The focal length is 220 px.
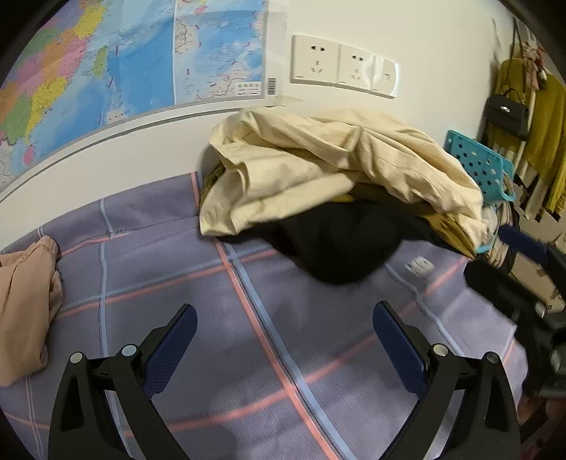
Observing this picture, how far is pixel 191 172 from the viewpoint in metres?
0.30

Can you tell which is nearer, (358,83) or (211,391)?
(211,391)

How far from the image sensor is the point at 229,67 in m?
0.26

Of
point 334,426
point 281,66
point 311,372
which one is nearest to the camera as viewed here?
point 334,426

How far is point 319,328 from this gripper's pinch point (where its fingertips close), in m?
0.08

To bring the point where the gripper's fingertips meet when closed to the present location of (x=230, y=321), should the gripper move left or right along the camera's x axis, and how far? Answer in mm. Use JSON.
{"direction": "left", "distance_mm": 48}

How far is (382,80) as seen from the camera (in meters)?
0.36

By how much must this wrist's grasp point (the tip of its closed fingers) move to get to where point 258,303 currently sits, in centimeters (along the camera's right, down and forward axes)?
(-2.3, 2.1, 7.2)

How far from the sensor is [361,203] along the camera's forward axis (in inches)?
10.29

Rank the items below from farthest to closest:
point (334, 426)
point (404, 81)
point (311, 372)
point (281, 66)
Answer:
point (404, 81)
point (281, 66)
point (311, 372)
point (334, 426)

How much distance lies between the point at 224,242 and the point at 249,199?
7.8 cm

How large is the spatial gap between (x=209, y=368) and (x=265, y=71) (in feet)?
1.39

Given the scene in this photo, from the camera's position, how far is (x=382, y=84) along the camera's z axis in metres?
0.37

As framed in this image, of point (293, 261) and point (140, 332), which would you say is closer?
point (140, 332)

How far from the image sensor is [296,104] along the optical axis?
349 millimetres

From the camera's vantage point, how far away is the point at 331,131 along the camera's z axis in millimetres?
215

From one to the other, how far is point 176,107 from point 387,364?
41.9cm

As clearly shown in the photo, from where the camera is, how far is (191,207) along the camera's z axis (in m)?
0.31

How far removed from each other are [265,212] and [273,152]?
63mm

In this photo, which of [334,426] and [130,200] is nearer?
[334,426]

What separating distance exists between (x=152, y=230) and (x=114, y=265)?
0.07 m

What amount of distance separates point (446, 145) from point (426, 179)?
563 millimetres

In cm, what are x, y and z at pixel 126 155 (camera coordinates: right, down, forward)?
(-24.3, -13.9, 25.5)

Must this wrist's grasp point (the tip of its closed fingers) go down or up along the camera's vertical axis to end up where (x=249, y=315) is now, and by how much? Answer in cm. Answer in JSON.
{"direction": "down", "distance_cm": 3.0}

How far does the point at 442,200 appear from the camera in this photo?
200mm

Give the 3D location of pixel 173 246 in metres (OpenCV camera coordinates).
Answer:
(-0.137, 0.002, 0.248)

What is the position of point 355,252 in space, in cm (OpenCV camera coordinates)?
(7.6, 0.8, 22.1)
